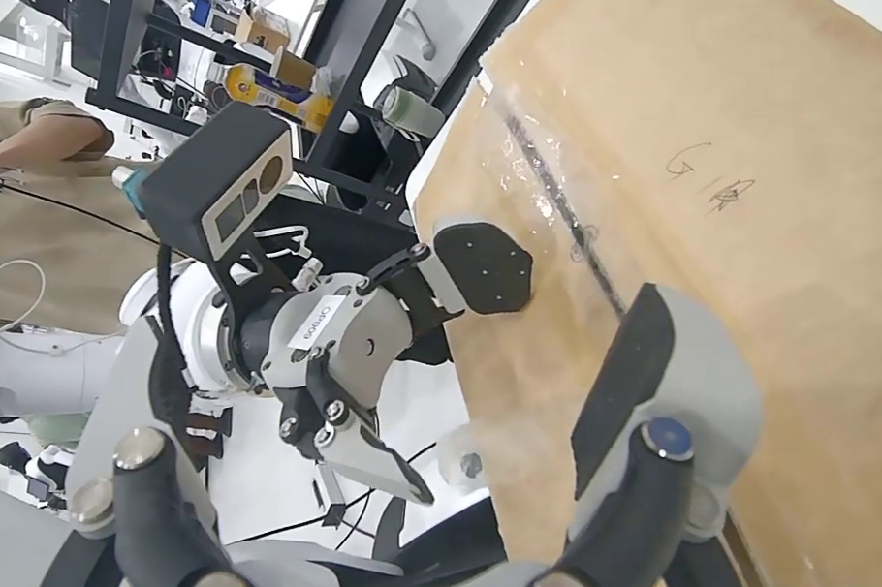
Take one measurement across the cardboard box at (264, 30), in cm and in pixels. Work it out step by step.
Actual size ≈ 16.8 cm
Edge pixels: (238, 21), (289, 39)
Size in pixels = sqrt((289 - 238)^2 + (39 - 21)^2) = 54 px
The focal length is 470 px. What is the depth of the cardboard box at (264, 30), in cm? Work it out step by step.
Distance from the camera = focal length * actual size / size in pixels = 470 * 16.8 / 54 = 146.2 cm
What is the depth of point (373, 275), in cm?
24.0
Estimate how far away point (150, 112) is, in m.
0.710
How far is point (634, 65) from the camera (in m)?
0.216
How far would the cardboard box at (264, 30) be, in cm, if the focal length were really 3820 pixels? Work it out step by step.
Distance from the camera = focal length * actual size / size in pixels = 3820 * 16.8 / 54 = 1188.4 cm
